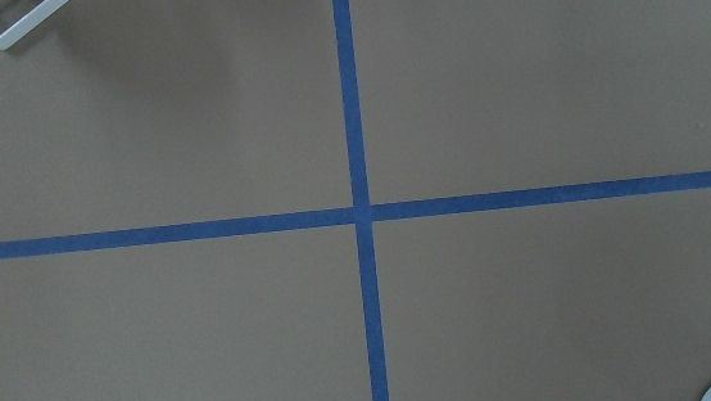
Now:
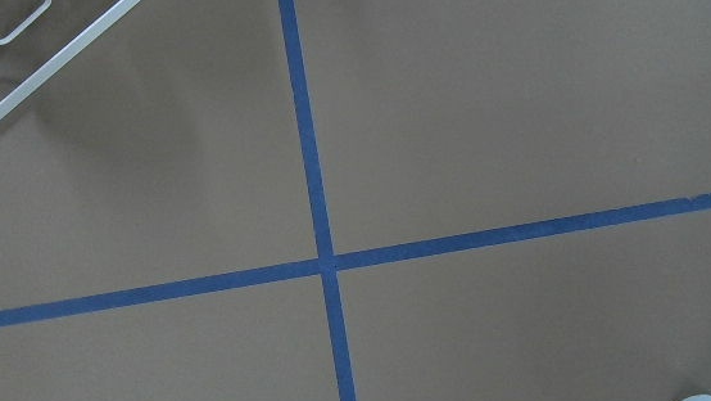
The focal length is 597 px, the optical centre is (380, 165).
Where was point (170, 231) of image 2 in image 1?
[197, 169]
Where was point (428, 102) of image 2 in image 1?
[479, 47]
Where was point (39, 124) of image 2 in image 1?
[60, 46]
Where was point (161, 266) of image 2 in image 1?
[186, 205]
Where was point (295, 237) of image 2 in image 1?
[330, 183]
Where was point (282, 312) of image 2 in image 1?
[312, 261]
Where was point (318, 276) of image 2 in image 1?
[352, 226]
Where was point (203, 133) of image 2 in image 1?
[237, 66]
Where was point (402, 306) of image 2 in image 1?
[438, 262]
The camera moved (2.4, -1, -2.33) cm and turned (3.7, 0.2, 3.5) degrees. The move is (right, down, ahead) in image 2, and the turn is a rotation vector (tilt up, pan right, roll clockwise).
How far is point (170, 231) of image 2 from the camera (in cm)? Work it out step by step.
Same point in image 1: (197, 169)
Lens distortion: small
With the camera's turn undone = (197, 169) rotated by (-3.7, -0.2, -3.5) degrees = (196, 219)
Disparity in x = 196 - 170 = 26 px
Pixels from centre = 196 - 380 = -184 px
Depth = (focal length · move right - pixels from centre · move ahead) / disparity = (597 · 2.4 - (-184) · (-2.33)) / 26 = (1432.8 - 428.72) / 26 = 1004.08 / 26 = 38.6 cm
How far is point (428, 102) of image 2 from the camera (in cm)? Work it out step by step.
Same point in image 1: (479, 47)
Lens distortion: small
With the camera's turn undone = (479, 47) rotated by (-3.7, -0.2, -3.5) degrees = (470, 81)
Disparity in x = 470 - 428 = 42 px
Pixels from centre = 470 - 380 = 90 px
Depth = (focal length · move right - pixels from centre · move ahead) / disparity = (597 · 2.4 - 90 · (-2.33)) / 42 = (1432.8 - (-209.7)) / 42 = 1642.5 / 42 = 39.1 cm
